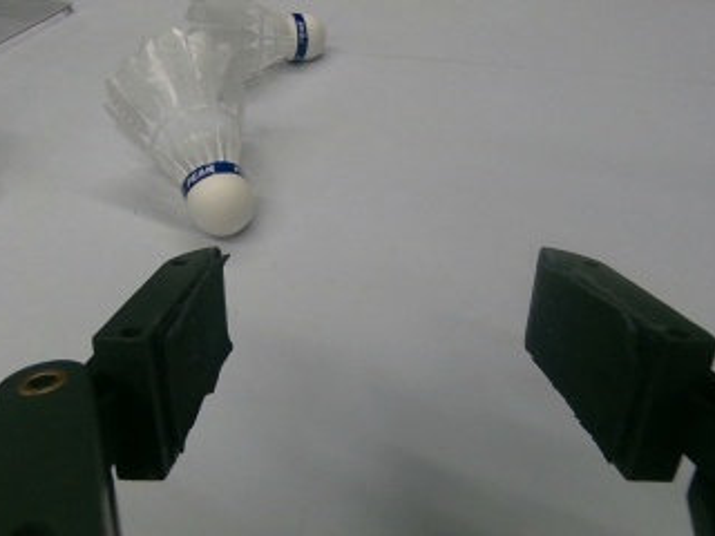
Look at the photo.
Input: Out of pixel (273, 237) and pixel (233, 374), which one is the farther away?
Output: Pixel (273, 237).
Input: Out of pixel (278, 32) and pixel (407, 487), which one is the farther away?
Output: Pixel (278, 32).
Input: Out of pixel (593, 289) and pixel (508, 458), which one is the farther away?
Output: Pixel (508, 458).
Input: How much distance separates the camera from pixel (434, 295)? Use cm. A rough figure will do.
Output: 17 cm.
Input: need distance pixel (233, 374) to pixel (434, 295)
Use cm. A rough figure will do.
Output: 7 cm.
